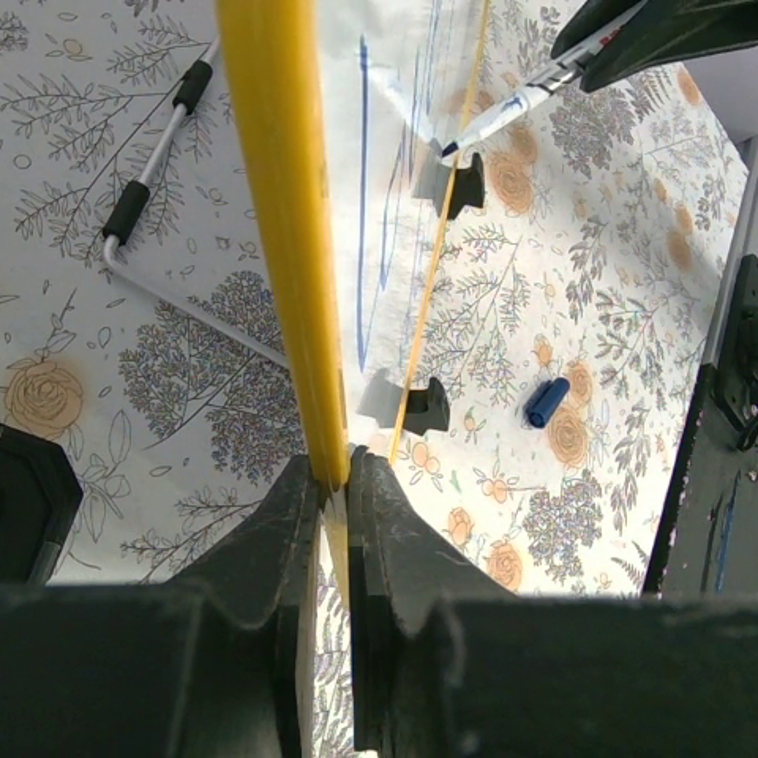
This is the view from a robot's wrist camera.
- Is the target, the marker located at <564, 70>, left or right of where the fingers are?
- Right
- Along the line the hand is pointing, how far ahead of the fingertips does the marker located at <564, 70> lie? Roughly is fine. Don't use digits.
- One hundred sixty-six millimetres
